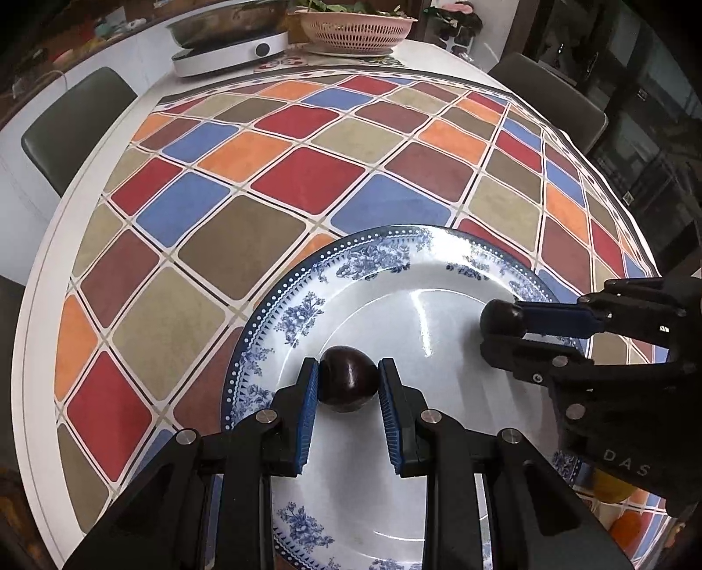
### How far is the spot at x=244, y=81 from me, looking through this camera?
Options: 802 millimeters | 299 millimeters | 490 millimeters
299 millimeters

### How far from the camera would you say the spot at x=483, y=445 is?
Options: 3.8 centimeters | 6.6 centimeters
6.6 centimeters

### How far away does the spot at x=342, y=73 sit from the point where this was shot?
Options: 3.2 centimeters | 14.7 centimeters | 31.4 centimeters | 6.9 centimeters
31.4 centimeters

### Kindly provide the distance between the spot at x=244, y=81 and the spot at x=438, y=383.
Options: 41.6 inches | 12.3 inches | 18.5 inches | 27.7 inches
18.5 inches

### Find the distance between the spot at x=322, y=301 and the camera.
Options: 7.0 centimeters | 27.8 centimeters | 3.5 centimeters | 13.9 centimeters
13.9 centimeters

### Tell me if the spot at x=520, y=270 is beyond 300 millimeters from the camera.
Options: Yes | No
No

